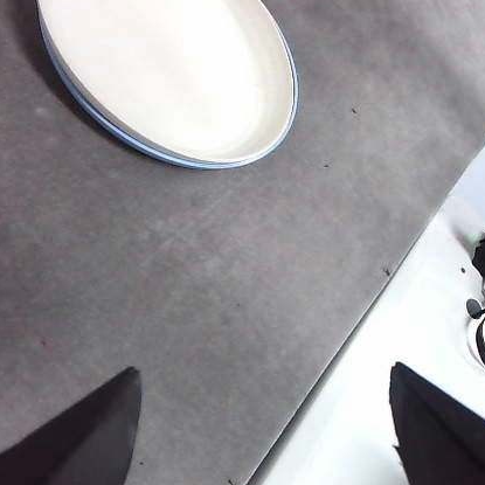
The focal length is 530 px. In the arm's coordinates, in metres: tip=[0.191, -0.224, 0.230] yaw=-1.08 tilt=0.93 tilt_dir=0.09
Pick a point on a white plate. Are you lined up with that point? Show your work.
White plate: pixel (166, 60)
Spot straight below the gripper: (92, 466)
Offset right in the picture ≈ 0.010 m
Offset up in the picture ≈ 0.286 m
Picture right, in the arm's axes = (cos(yaw), sin(yaw)) = (cos(-1.08), sin(-1.08)) = (0.471, -0.882)
Picture up, in the arm's axes = (-sin(yaw), cos(yaw)) = (0.882, 0.471)
Move = offset right × picture right + offset up × picture up = 0.010 × (0.471, -0.882) + 0.286 × (0.882, 0.471) = (0.257, 0.126) m
New position = tip + move = (0.191, -0.224) + (0.257, 0.126) = (0.448, -0.098) m
Distance to move = √(0.257² + 0.126²) = 0.286 m
Lined up (within 0.02 m)? 0.286 ≥ 0.02, so no
